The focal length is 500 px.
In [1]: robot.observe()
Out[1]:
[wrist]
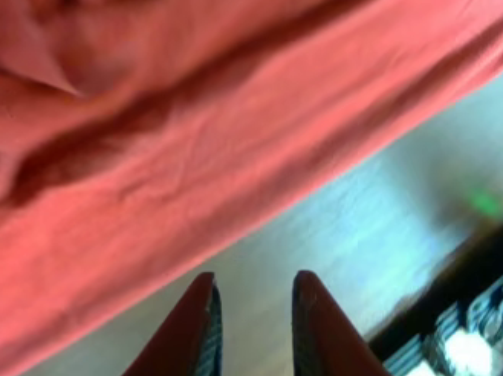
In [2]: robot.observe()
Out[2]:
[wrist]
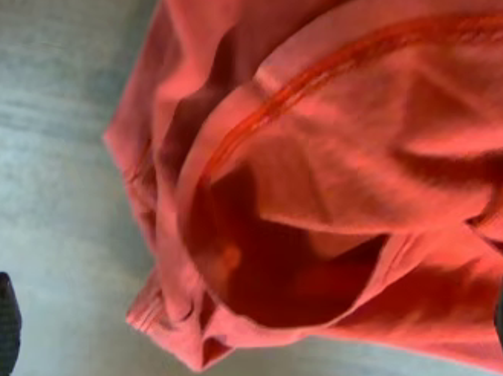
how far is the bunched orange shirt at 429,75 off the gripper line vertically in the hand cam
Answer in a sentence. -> The bunched orange shirt at 429,75 is 3.4 cm up.
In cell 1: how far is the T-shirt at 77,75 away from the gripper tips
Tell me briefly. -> Approximately 12.4 cm.
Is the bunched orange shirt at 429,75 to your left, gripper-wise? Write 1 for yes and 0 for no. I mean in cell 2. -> 0
